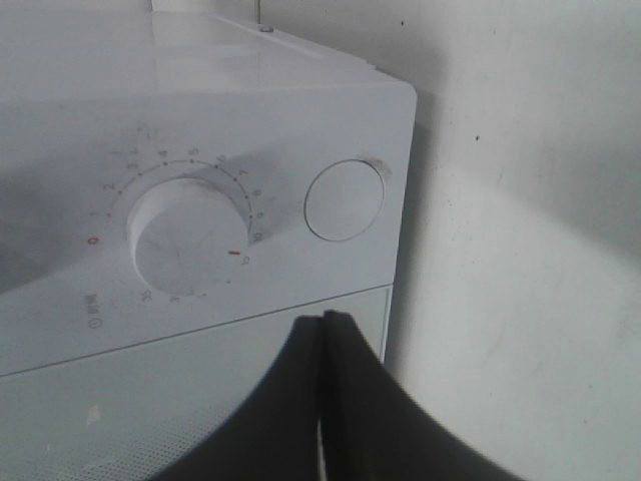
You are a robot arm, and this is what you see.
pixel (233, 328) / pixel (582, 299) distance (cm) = 12.7
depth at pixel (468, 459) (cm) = 6.4
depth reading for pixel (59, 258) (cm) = 16.4
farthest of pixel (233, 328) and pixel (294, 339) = pixel (233, 328)
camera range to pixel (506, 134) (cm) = 17.6
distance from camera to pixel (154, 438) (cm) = 21.3
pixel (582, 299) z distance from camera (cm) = 15.5
